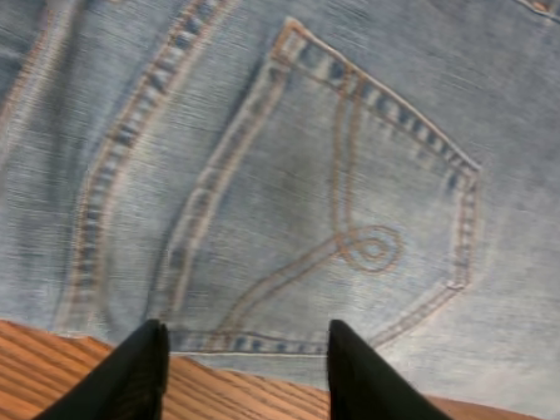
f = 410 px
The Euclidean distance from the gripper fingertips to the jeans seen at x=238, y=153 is 106 mm.
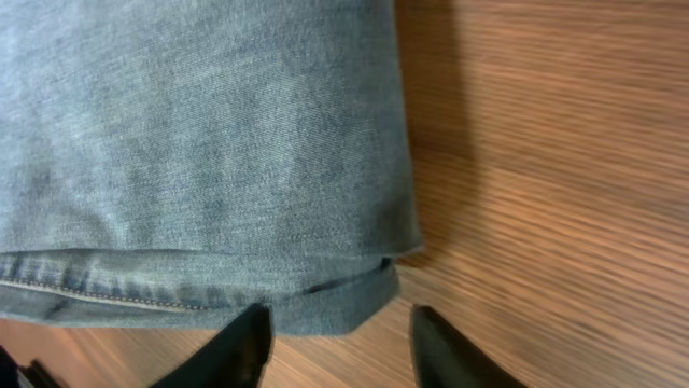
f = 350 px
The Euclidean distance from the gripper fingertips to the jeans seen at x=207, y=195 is 81 mm.
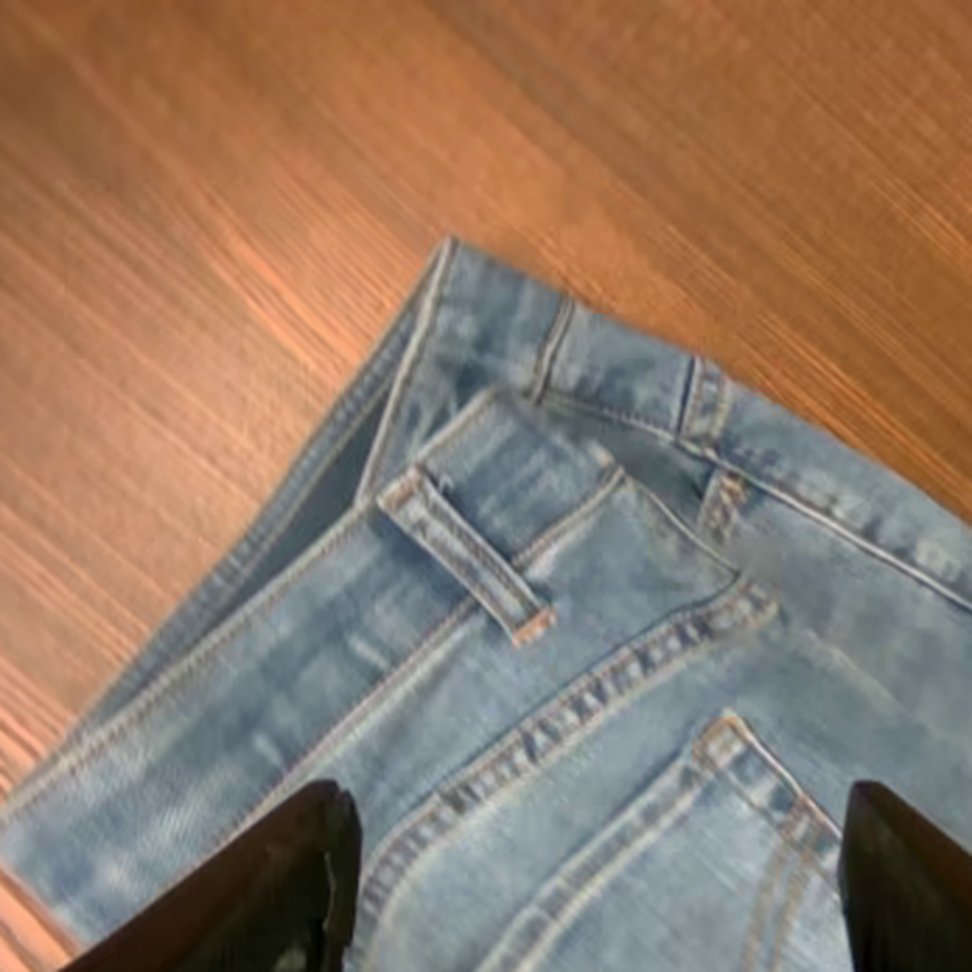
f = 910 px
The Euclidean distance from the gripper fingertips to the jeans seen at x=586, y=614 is 172 mm.
